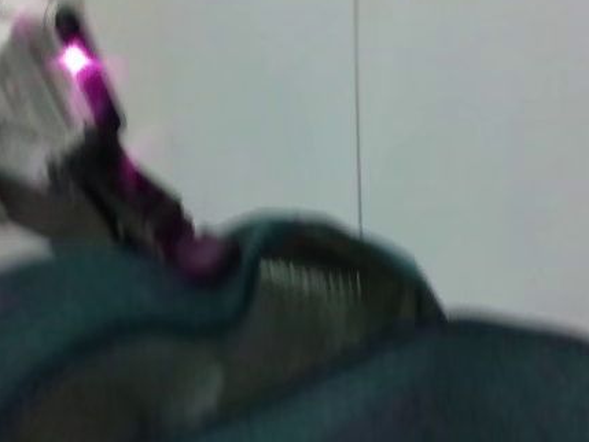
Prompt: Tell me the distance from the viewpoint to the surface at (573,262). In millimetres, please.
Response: 465 millimetres

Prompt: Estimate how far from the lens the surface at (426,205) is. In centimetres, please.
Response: 54.9 centimetres

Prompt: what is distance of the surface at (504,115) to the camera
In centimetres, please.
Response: 49.3 centimetres

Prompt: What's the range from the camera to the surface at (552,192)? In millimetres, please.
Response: 472 millimetres

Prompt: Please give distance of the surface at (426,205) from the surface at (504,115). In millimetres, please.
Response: 83 millimetres

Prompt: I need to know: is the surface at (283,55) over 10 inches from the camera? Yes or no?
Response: yes

